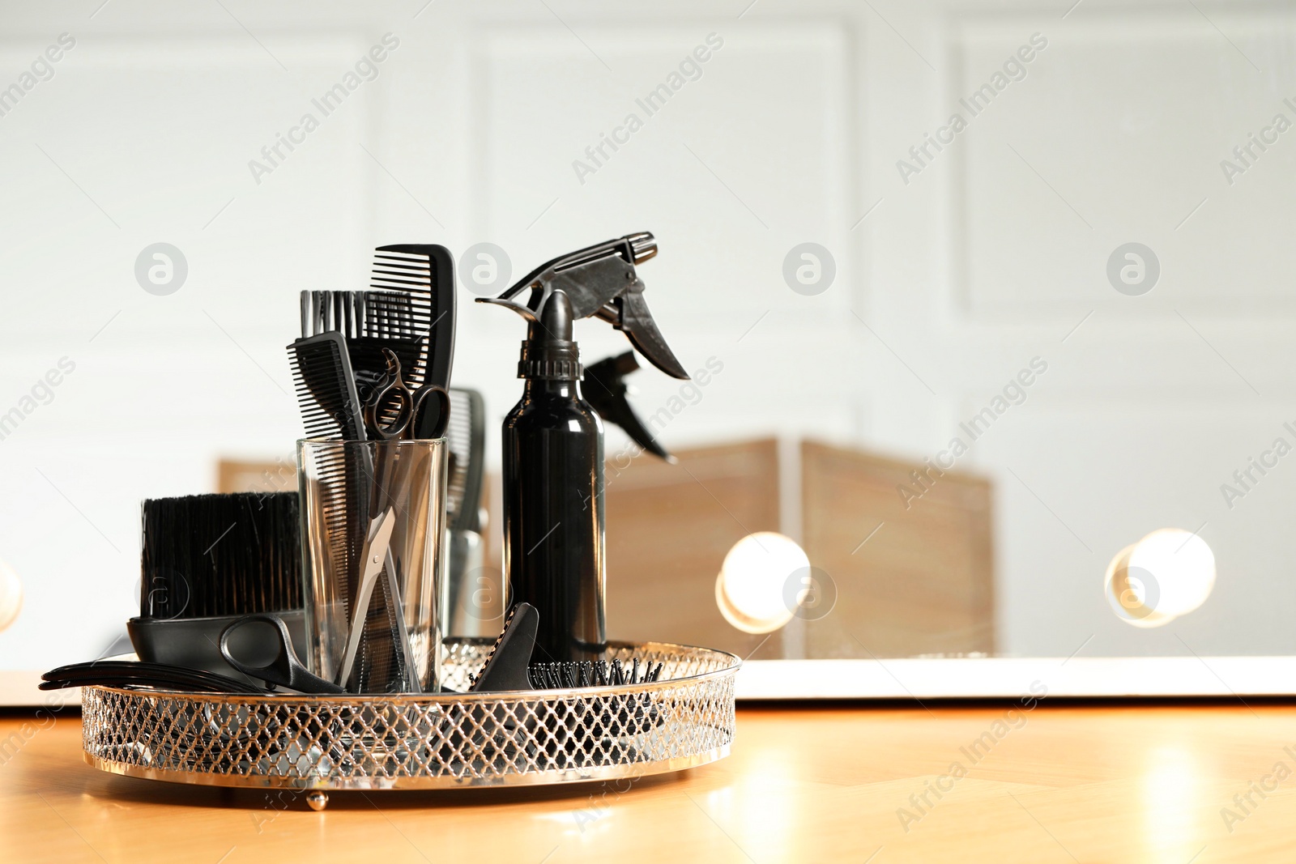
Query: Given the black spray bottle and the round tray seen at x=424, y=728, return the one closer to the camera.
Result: the round tray
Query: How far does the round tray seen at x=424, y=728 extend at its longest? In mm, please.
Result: about 295 millimetres
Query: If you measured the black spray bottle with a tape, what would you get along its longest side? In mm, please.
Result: about 217 millimetres
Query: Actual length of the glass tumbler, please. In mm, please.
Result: about 122 millimetres
